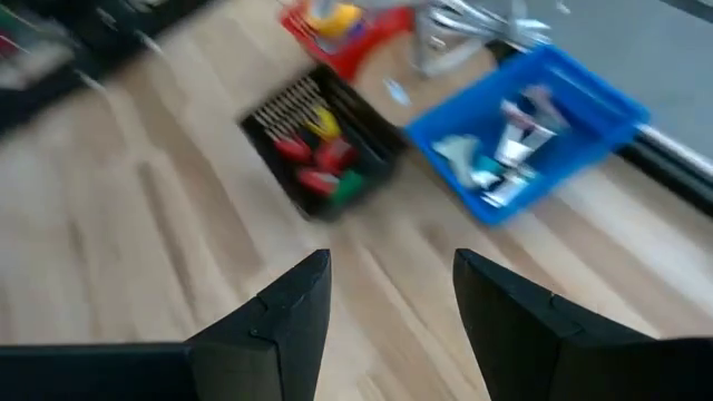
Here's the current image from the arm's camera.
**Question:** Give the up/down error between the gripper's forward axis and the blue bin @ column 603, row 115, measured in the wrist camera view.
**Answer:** Up 1.7 cm.

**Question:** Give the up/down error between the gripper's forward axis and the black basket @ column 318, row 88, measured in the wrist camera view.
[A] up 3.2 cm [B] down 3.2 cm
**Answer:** [A] up 3.2 cm

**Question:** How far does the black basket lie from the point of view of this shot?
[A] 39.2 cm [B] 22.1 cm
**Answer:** [A] 39.2 cm

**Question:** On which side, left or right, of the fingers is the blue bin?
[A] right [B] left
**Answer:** [A] right

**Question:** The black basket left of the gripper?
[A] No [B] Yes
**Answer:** [B] Yes

